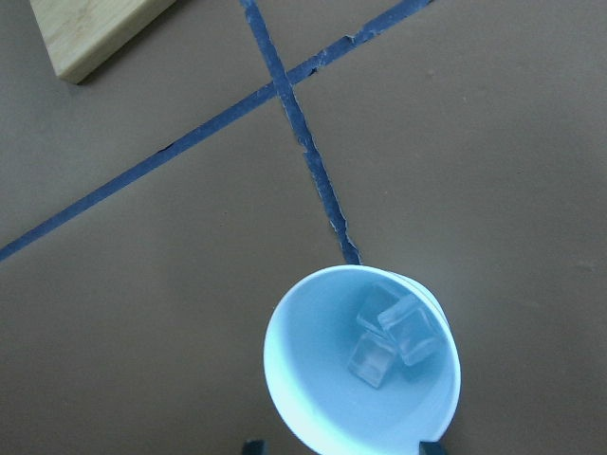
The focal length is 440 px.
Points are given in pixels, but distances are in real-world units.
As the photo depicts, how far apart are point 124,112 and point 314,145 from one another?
15.3cm

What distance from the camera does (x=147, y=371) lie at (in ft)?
1.014

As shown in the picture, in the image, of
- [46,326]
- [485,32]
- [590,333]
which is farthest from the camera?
[46,326]

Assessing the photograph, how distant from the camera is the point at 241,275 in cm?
28.2

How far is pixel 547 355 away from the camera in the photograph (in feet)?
0.705

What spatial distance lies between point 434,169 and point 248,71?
0.134 meters

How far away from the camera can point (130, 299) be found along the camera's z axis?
31.6 centimetres

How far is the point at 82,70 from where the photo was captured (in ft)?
1.076

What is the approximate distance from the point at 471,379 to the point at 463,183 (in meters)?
0.103

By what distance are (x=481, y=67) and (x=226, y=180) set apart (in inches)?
6.44

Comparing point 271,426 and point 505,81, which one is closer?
point 505,81

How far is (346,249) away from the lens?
0.255m

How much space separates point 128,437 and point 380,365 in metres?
0.200

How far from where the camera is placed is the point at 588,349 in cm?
20.9

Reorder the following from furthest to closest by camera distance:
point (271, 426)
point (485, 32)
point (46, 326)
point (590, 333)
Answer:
point (46, 326) → point (271, 426) → point (485, 32) → point (590, 333)

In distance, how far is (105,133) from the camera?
0.327m

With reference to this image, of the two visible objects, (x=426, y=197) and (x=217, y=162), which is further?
(x=217, y=162)

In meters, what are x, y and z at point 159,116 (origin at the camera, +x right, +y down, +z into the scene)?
(-0.102, -0.077, 0.308)

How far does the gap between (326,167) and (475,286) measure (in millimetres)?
106

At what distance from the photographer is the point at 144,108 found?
1.029 ft

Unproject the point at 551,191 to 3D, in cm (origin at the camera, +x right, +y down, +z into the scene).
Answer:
(12.2, -1.7, 21.6)

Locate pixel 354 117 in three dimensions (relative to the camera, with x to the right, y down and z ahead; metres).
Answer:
(0.029, -0.063, 0.255)

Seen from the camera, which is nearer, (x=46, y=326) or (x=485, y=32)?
(x=485, y=32)
